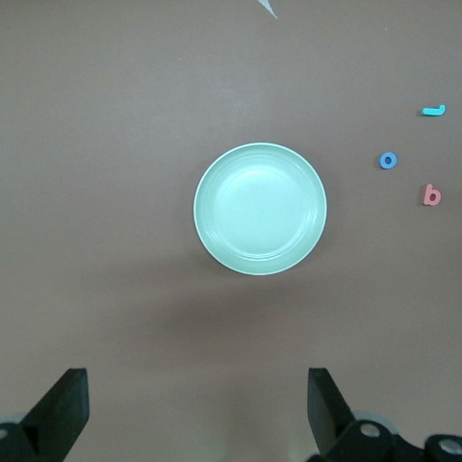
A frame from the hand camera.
- In the gripper frame, what's the up/down move from the current aim to the green plate seen at (260, 209)?
(A) down: 6.6 centimetres
(B) up: 6.6 centimetres
- B
- State whether the green plate seen at (260, 209) appears left or right of the gripper.
(A) left
(B) right
- B
- How far into the scene is the green plate seen at (260, 209), counting from the camera?
(A) 28.7 centimetres
(B) 57.4 centimetres
- B
